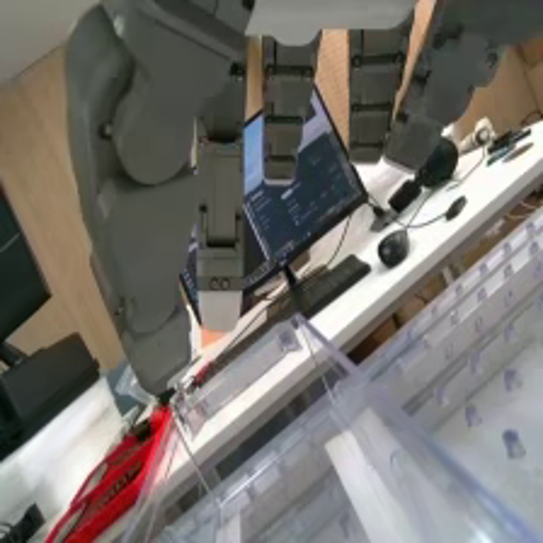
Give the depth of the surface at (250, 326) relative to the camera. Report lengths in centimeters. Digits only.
100.2

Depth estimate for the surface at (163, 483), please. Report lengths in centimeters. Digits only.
20.3

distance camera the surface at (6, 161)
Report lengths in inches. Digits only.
96.6

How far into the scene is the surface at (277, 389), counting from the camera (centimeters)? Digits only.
23.5

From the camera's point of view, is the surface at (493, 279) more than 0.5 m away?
No.

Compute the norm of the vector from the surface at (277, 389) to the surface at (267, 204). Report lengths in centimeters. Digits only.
73.7

